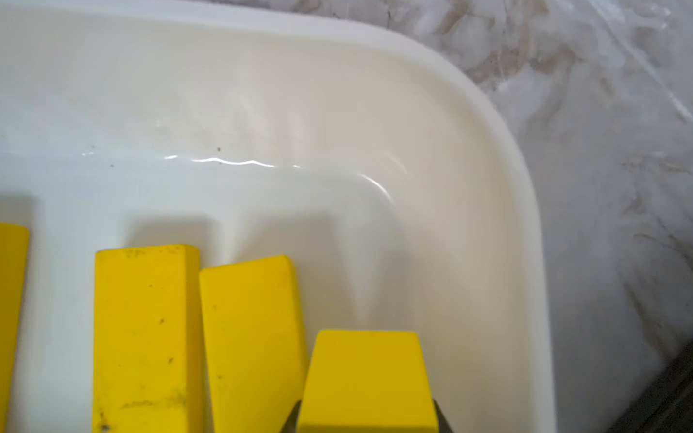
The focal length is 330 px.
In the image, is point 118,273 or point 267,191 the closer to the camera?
point 118,273

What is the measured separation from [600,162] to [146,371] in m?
0.21

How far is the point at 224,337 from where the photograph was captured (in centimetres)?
10.0

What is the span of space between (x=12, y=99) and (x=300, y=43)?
0.10m

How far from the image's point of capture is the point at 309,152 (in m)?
0.13

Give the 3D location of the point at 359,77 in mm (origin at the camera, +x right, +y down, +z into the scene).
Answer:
(4, -35, 90)

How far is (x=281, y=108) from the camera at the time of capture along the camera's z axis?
0.11m

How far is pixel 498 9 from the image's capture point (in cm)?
16.3

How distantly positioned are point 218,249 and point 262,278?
36 millimetres

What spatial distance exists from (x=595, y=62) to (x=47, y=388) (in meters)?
0.27

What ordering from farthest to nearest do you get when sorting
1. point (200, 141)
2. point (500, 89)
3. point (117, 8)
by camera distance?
point (500, 89) → point (200, 141) → point (117, 8)

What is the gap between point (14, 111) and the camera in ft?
0.38

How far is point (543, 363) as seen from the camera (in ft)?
0.23

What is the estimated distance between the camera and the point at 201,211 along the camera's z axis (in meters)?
0.13

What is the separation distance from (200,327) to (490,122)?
10.8 cm

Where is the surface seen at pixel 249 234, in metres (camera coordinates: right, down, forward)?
(-0.038, 0.007, 0.132)

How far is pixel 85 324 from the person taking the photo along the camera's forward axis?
123 millimetres

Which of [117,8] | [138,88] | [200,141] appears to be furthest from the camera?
[200,141]

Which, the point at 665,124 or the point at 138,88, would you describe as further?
the point at 665,124

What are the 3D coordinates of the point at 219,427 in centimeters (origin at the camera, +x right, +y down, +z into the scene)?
(-3.7, 5.8, 9.6)

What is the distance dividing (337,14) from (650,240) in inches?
7.06

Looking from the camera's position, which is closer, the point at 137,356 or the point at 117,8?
the point at 117,8

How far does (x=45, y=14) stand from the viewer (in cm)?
8.2
